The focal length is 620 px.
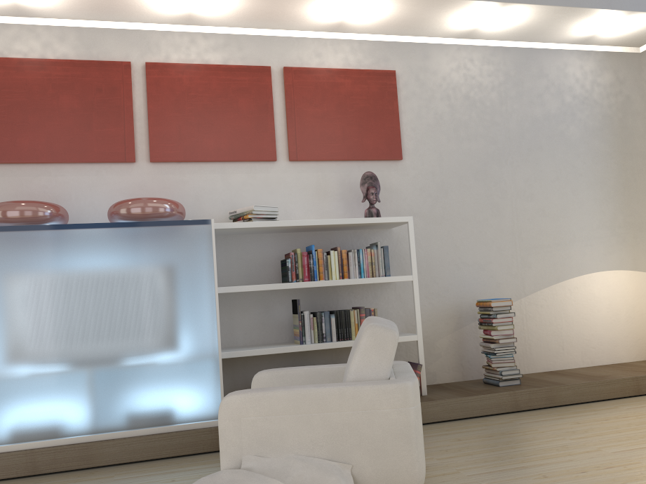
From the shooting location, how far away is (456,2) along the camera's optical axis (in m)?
4.98

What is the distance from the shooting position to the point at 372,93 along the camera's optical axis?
538 cm

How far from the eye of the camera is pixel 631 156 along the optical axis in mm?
6105

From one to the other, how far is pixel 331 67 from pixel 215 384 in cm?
284

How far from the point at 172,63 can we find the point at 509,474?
3.81 m

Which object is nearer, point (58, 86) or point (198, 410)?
point (198, 410)

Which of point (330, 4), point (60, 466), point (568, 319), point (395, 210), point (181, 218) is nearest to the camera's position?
point (60, 466)

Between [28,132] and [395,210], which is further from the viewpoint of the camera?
[395,210]

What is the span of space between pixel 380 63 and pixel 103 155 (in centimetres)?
247

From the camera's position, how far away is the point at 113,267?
4.06m

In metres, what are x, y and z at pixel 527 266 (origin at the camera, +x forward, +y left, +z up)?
(5.67, -1.86, -0.22)

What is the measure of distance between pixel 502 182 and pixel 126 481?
3.99 m

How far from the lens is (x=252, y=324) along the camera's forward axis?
494 cm

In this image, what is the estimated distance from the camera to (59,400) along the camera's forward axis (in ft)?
12.8

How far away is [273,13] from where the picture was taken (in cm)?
495

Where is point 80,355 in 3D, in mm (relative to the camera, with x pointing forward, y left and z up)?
(3951, 1548, -727)

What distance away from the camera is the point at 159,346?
4.09 meters

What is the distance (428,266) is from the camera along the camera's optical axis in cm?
541

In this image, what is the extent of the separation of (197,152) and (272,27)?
1.25 meters

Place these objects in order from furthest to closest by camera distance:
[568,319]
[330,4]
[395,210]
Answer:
[568,319]
[395,210]
[330,4]

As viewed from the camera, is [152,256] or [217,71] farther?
[217,71]

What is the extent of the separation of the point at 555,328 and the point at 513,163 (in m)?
1.56

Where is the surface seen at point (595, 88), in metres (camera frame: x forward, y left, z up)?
(6.07, -2.64, 1.49)
